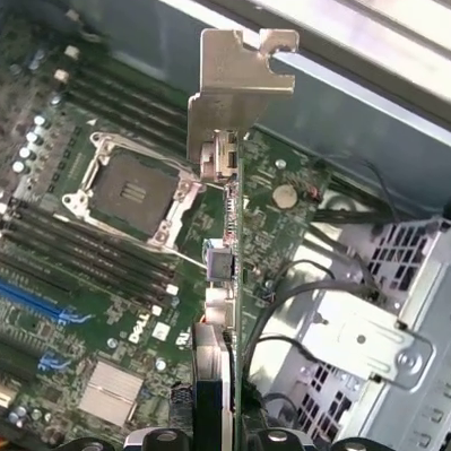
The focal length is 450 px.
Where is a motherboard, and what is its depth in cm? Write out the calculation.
Pixel: (45, 309)
Edges: (11, 424), (94, 36)
Size in the image = √((94 − 11)² + (424 − 36)²) = 397 px
Actual size ≈ 31.9 cm
Distance = focal length × actual size / size in the image = 450 × 31.9 / 397 = 36.2 cm
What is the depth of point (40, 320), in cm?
36.8
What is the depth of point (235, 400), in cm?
13.1
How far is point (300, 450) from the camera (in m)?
0.101
